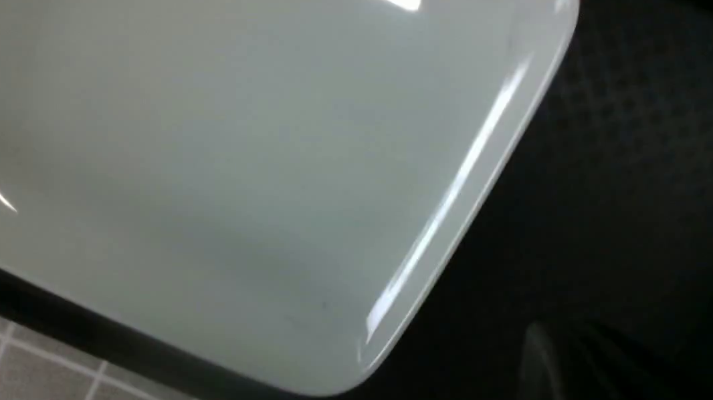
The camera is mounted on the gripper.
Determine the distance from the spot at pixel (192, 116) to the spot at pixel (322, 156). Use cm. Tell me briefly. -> Estimated: 5.9 cm.
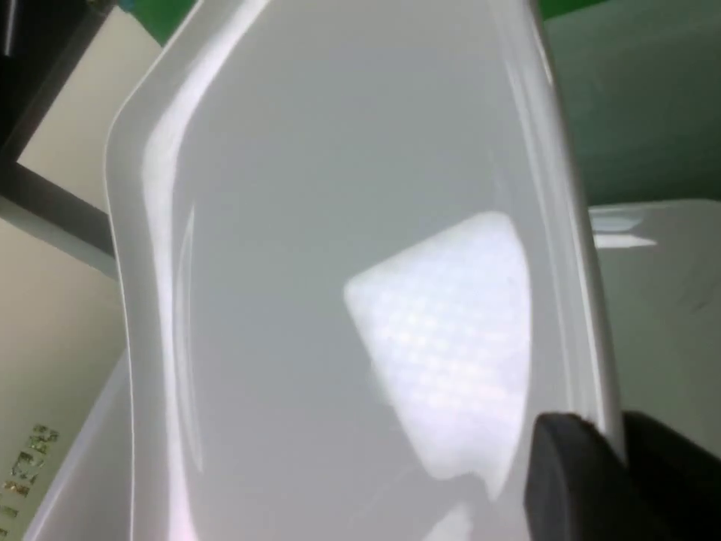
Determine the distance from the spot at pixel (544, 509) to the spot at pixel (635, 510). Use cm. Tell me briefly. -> Estimated: 1.3 cm.
